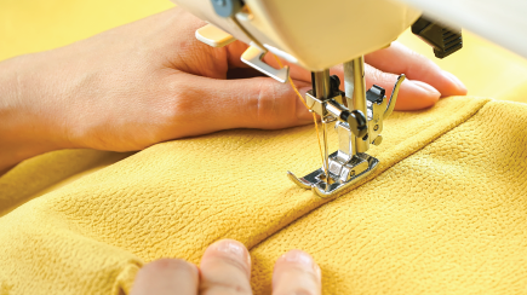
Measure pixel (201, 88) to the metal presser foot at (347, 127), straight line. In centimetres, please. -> 9.1 cm
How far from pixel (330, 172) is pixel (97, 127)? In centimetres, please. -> 11.9 cm
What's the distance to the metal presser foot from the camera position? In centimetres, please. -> 34.7 cm
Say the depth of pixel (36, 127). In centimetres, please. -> 43.8 cm
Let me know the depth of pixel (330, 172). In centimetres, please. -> 36.6 cm
